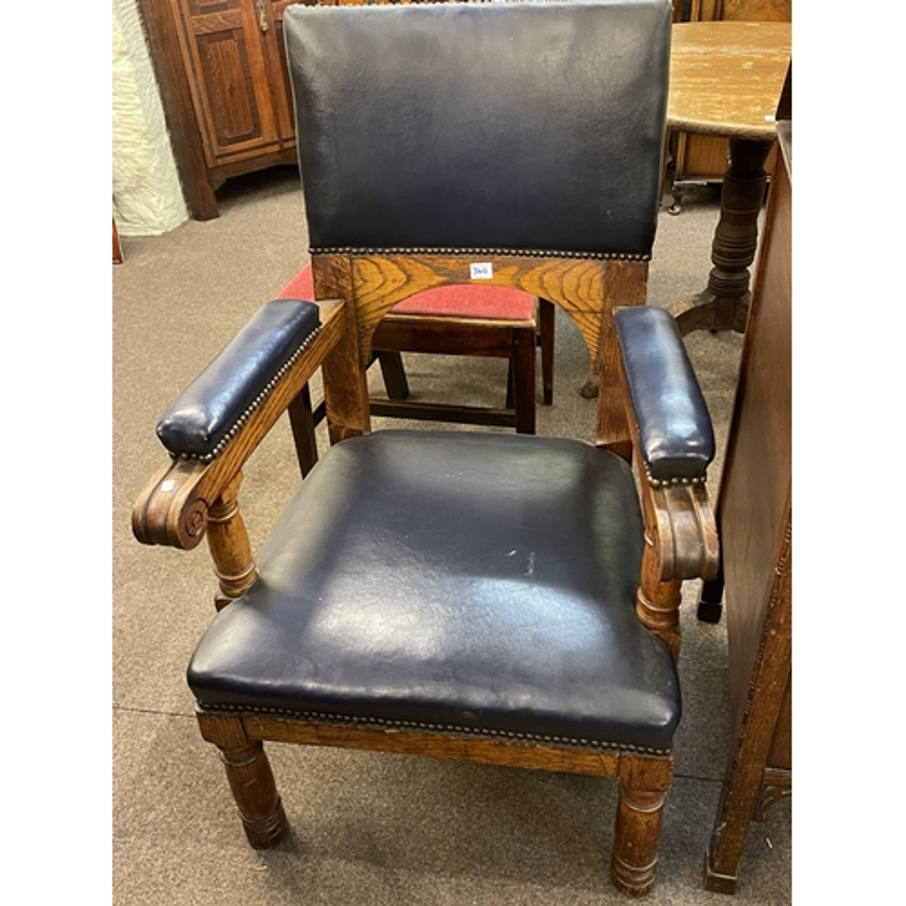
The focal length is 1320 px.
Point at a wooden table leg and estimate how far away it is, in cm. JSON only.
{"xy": [725, 249], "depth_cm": 279.9}
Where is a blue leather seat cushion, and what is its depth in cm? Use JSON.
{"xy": [453, 595], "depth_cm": 157.0}
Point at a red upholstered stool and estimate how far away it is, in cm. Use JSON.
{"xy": [459, 337], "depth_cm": 223.6}
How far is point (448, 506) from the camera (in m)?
1.699
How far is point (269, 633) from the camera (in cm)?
155.3
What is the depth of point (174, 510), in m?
1.431
